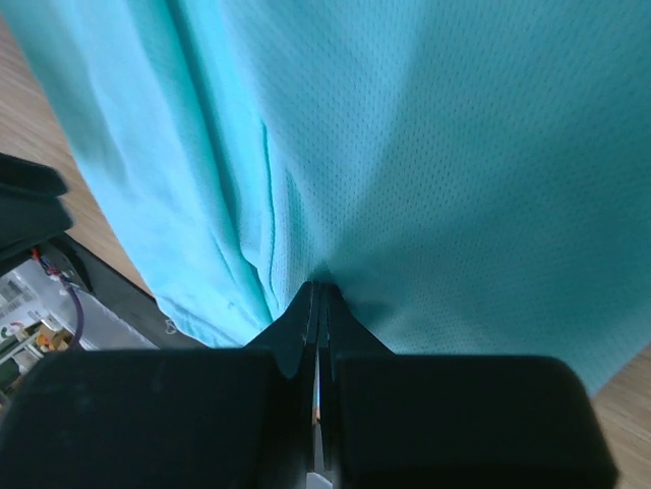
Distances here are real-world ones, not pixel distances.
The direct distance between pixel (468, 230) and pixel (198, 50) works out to 0.089 m.
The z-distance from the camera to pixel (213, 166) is 0.136 m.
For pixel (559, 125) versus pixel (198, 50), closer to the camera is pixel (559, 125).
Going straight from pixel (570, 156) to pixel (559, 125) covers 0.006 m.
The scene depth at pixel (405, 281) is 0.115 m.
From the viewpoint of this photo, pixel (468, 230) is 0.095 m away.
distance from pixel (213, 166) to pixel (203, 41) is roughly 0.040 m
